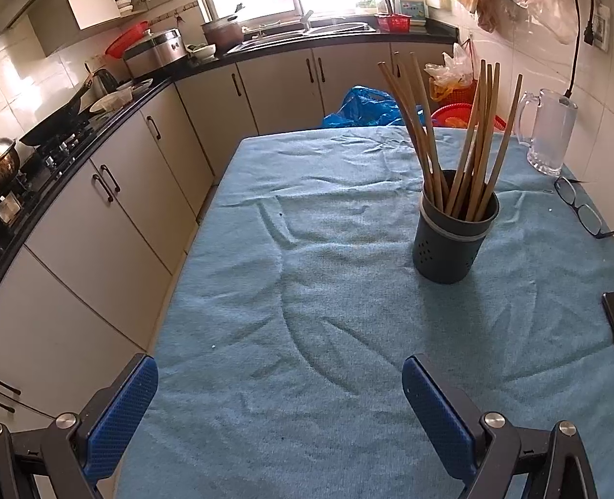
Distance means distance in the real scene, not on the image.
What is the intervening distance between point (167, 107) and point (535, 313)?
5.069 ft

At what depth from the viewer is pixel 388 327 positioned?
0.940 ft

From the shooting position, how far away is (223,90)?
1.318m

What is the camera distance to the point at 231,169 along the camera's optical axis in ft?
1.717

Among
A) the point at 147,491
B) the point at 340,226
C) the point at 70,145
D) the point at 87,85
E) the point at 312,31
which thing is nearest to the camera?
the point at 147,491

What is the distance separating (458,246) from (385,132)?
36.2 cm

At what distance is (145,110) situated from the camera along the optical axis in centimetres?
105.9

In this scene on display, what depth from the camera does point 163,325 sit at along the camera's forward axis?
12.60 inches

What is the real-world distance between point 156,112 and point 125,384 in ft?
4.623

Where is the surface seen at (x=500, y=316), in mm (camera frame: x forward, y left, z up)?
(271, -214, -68)

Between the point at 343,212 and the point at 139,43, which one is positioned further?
the point at 139,43

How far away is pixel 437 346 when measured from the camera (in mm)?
264

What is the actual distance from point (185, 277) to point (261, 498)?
0.922 ft

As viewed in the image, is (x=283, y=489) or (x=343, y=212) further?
(x=343, y=212)

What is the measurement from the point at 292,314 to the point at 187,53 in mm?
1632

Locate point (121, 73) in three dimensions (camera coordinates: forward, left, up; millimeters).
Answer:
(1310, 1077, 1096)

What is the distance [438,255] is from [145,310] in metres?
1.132

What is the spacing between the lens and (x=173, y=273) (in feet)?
4.253

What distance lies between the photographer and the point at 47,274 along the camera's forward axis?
0.598m

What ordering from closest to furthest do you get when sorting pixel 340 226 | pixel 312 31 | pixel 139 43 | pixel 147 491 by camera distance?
1. pixel 147 491
2. pixel 340 226
3. pixel 139 43
4. pixel 312 31

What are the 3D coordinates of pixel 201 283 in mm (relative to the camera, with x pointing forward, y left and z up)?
(356, 132, -42)

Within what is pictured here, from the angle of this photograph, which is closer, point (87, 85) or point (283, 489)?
point (283, 489)

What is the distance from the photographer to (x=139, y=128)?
1031 millimetres
